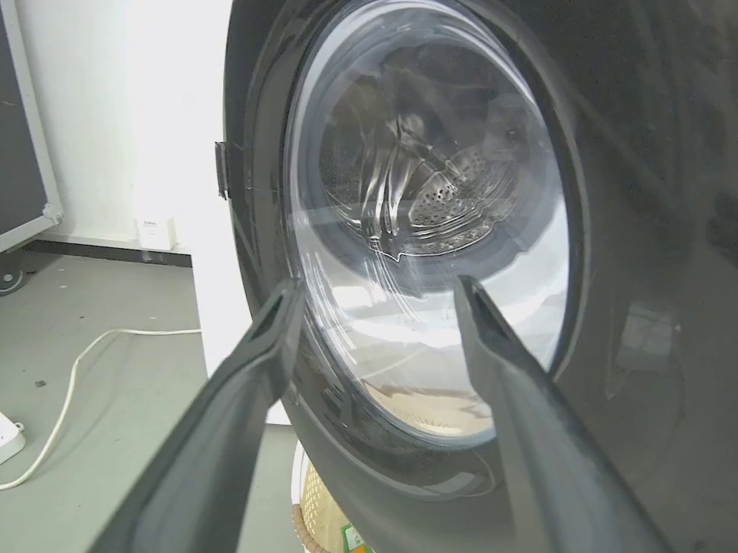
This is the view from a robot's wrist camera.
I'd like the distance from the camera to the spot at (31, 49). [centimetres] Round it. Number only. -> 87
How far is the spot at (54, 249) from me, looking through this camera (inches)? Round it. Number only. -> 46
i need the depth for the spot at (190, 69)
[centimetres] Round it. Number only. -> 39
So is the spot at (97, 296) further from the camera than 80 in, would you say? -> nope
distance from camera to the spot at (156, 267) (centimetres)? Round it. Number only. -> 115
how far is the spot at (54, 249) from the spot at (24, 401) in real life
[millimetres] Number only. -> 649
